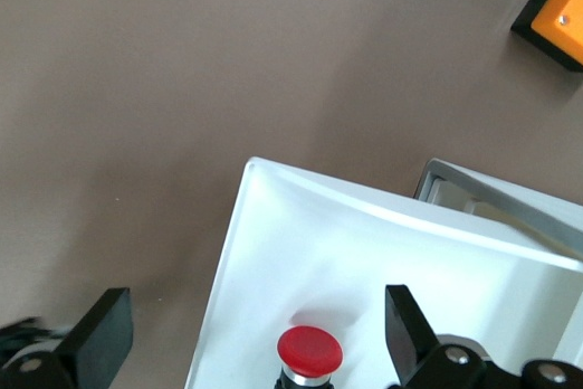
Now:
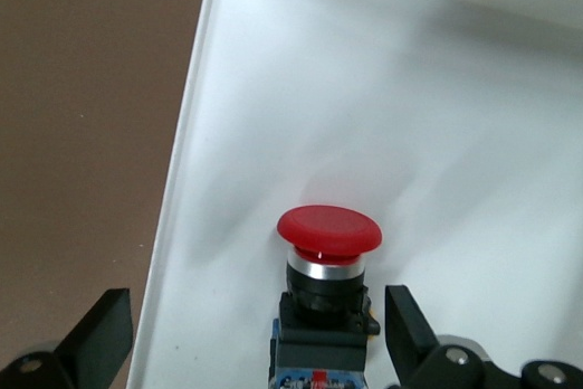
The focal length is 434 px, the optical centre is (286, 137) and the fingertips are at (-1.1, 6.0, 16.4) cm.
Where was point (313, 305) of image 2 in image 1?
out of view
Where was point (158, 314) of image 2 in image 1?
out of view
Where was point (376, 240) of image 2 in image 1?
[338, 363]
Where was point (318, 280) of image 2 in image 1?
[301, 386]
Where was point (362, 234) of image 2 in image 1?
[330, 359]
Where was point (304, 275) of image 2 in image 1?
[292, 381]
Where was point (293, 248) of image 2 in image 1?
[286, 364]
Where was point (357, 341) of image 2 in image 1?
out of view
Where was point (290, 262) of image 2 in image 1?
[284, 370]
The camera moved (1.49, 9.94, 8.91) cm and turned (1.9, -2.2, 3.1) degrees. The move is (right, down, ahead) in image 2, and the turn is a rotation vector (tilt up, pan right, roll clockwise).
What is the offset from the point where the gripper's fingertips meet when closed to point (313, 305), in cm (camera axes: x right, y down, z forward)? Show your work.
Same point in image 1: out of view, so can't triangulate
Depth by eye ≈ 15.3 cm
Right of the camera = (x − centre x) × depth / focal length = (313 − 286) × 15.3 / 434 = 1.0 cm
Down from the camera = (y − centre y) × depth / focal length = (305 − 137) × 15.3 / 434 = 5.9 cm
From the fingertips = (right, down, depth) − fingertips = (1.0, 5.9, 15.3) − (-1.1, 6.0, 16.4) = (2.1, -0.1, -1.1) cm
If I closed now, would that point be between the fingertips? maybe
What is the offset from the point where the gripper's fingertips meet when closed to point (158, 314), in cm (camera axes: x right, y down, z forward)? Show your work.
Same point in image 1: out of view, so can't triangulate
Depth by eye ≈ 18.3 cm
Right of the camera ≈ -5.5 cm
Down from the camera ≈ 7.6 cm
From the fingertips = (right, down, depth) − fingertips = (-5.5, 7.6, 18.3) − (-1.1, 6.0, 16.4) = (-4.4, 1.6, 1.9) cm
If I closed now, would that point be between the fingertips? no
